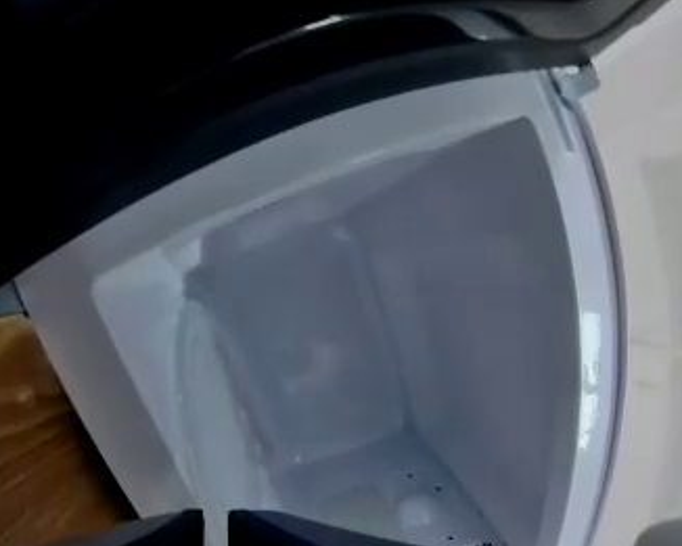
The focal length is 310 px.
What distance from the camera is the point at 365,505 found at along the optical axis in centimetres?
30.1

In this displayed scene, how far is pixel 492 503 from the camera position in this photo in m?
0.246

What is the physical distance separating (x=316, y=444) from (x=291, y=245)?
26.7 cm

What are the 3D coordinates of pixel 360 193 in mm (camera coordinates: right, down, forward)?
(20, -74, 316)

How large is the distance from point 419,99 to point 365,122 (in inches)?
0.87

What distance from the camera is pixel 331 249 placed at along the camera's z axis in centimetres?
39.7

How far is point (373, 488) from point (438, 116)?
0.360m

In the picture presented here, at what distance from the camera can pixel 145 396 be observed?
0.312 feet

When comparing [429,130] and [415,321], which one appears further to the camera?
[415,321]

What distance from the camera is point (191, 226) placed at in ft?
0.327

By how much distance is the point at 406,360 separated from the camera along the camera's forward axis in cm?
39.2

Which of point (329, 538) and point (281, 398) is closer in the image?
point (329, 538)

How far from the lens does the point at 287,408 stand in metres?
0.392

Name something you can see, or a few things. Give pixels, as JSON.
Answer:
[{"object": "clear glass plate", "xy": [425, 331]}]

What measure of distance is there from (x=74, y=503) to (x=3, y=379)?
0.206 ft

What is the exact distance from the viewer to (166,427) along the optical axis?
0.098 meters

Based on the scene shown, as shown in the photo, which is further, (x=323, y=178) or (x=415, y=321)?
(x=415, y=321)

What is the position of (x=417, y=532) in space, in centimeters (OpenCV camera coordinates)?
(9.4, 23.6, 25.3)
